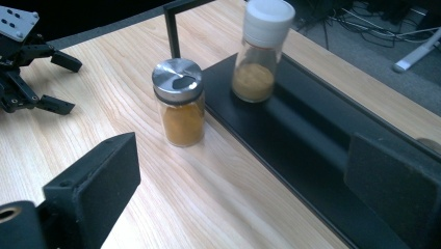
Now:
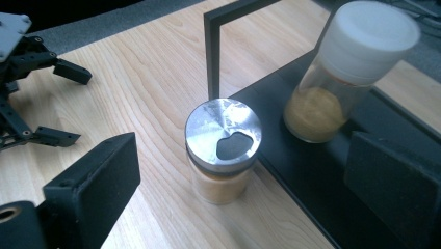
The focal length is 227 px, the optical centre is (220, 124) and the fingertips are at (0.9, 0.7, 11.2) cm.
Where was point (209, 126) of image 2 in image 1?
[168, 72]
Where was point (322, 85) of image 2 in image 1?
[251, 56]
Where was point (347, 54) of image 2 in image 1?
[257, 28]
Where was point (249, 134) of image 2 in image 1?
[193, 76]
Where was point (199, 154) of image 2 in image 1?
[160, 87]
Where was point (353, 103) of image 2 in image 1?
[272, 66]
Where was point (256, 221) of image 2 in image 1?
[212, 157]
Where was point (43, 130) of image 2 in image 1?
[46, 97]
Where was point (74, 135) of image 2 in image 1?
[69, 104]
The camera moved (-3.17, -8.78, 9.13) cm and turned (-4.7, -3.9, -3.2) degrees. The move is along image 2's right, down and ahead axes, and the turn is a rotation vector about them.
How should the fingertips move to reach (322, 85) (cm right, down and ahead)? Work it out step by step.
Match in image 1: (251, 56)
Lens distortion: small
Without the rotation = (251, 56) rotated by (4.7, 3.9, 3.2) degrees = (272, 37)
Parallax in x = 272 - 322 = -50 px
Pixels from centre = 272 - 220 = 52 px
Depth = (focal length × move right - pixels from centre × move ahead) / parallax = (227 × (-3.17) - 52 × 9.13) / (-50) = (-719.59 - 474.76) / (-50) = -1194.35 / (-50) = 23.9 cm
Right of the camera = (x - centre x) × depth / focal length = (322 - 220) × 23.9 / 227 = 10.7 cm
Down from the camera = (y - centre y) × depth / focal length = (85 - 124) × 23.9 / 227 = -4.1 cm
Offset = (right, down, depth) - fingertips = (10.7, -4.1, 23.9) - (0.9, 0.7, 11.2) = (9.8, -4.8, 12.7) cm
Between the fingers? no
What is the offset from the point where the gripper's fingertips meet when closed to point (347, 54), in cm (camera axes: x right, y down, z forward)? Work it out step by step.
Match in image 1: (257, 28)
Lens distortion: small
Without the rotation = (257, 28) rotated by (4.7, 3.9, 3.2) degrees = (281, 6)
Parallax in x = 281 - 347 = -66 px
Pixels from centre = 281 - 220 = 61 px
Depth = (focal length × move right - pixels from centre × move ahead) / parallax = (227 × (-3.17) - 61 × 9.13) / (-66) = (-719.59 - 556.93) / (-66) = -1276.52 / (-66) = 19.3 cm
Right of the camera ≈ 10.9 cm
Down from the camera ≈ -6.1 cm
Offset = (right, down, depth) - fingertips = (10.9, -6.1, 19.3) - (0.9, 0.7, 11.2) = (10.0, -6.8, 8.1) cm
Between the fingers? no
